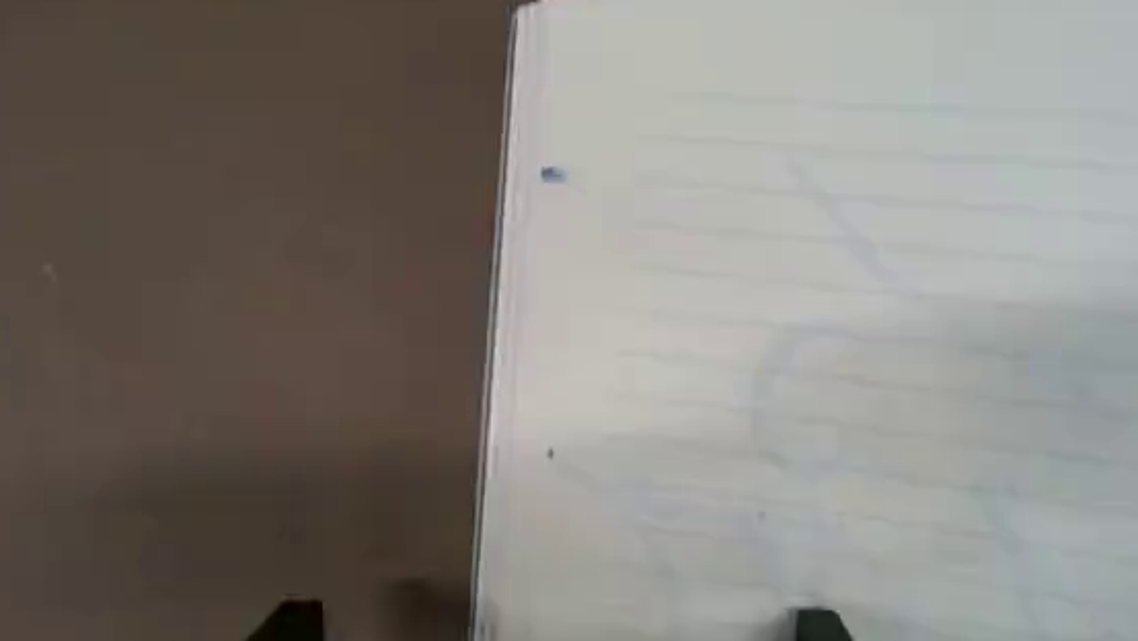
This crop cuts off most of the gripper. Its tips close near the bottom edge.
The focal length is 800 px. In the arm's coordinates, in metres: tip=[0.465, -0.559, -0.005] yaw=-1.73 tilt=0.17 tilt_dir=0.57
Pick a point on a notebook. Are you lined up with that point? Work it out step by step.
Notebook: at (878, 296)
Going straight down, the gripper lands at: (563, 616)
Gap right in the picture ≈ 0.058 m
Gap up in the picture ≈ 0.061 m
Picture right, in the arm's axes = (cos(yaw), sin(yaw)) = (cos(-1.73), sin(-1.73)) = (-0.159, -0.987)
Picture up, in the arm's axes = (-sin(yaw), cos(yaw)) = (0.987, -0.159)
Move = gap right * picture right + gap up * picture up = 0.058 * (-0.159, -0.987) + 0.061 * (0.987, -0.159) = (0.051, -0.067) m
New position = tip + move = (0.465, -0.559) + (0.051, -0.067) = (0.516, -0.626) m
Distance to move = sqrt(0.051^2 + (-0.067)^2) = 0.084 m
Lined up (within 0.02 m)? 0.084 >= 0.02, so no
